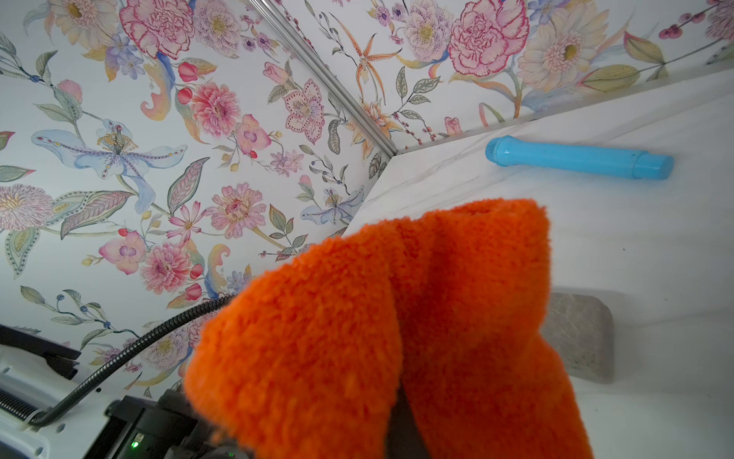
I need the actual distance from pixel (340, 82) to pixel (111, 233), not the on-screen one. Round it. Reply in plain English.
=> Roughly 72 cm.
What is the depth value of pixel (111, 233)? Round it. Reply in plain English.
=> Somewhere near 61 cm.
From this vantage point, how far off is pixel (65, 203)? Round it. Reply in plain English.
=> Looks like 57 cm.
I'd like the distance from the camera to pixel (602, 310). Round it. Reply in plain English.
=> Roughly 23 cm from the viewpoint.
